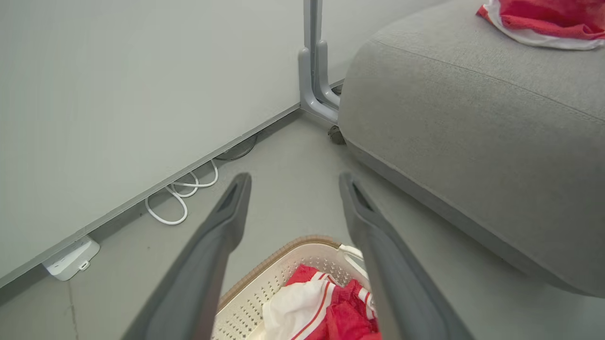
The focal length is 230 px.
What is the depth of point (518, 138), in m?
0.29
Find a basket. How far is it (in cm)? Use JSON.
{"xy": [312, 250], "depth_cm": 35.4}
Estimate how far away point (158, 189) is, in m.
0.54
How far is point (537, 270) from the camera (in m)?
0.35
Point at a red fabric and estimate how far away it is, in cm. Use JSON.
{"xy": [345, 325], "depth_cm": 30.6}
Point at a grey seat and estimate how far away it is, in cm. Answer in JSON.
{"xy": [471, 118], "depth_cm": 32.1}
